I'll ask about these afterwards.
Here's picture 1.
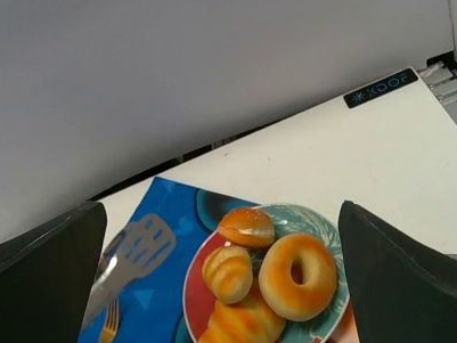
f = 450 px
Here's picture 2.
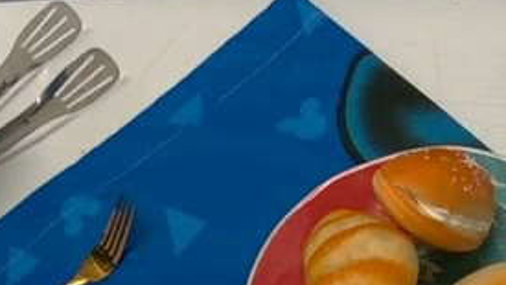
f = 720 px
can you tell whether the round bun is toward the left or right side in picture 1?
right
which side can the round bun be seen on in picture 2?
right
